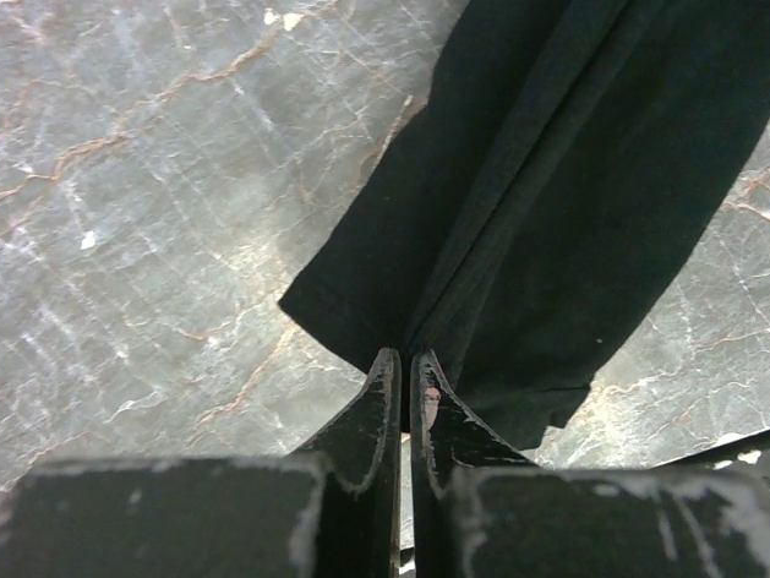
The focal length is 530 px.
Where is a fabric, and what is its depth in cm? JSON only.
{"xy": [502, 257], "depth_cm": 19.7}
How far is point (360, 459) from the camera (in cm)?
7.6
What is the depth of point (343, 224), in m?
0.19
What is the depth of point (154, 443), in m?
0.21
